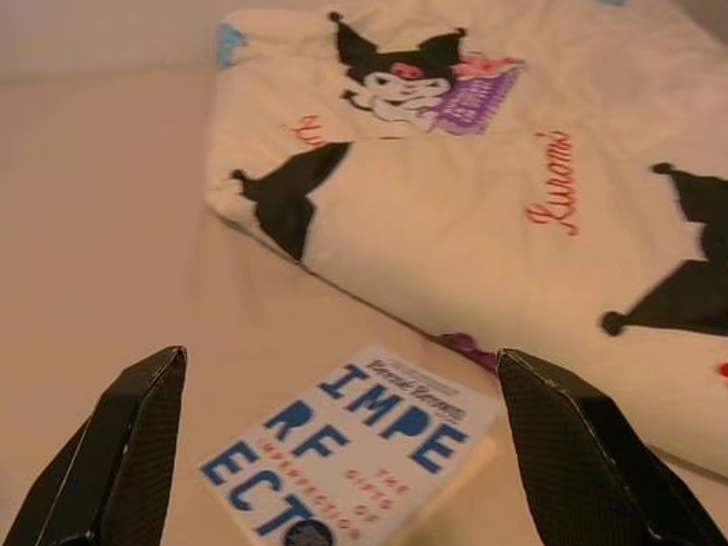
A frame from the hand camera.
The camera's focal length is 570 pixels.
Q: What's the depth to the book? Tell me briefly.
A: About 40.3 cm.
Q: Please estimate the real-world length of the book, taking its longest visible dimension. Tell me briefly.
A: Roughly 19.0 cm.
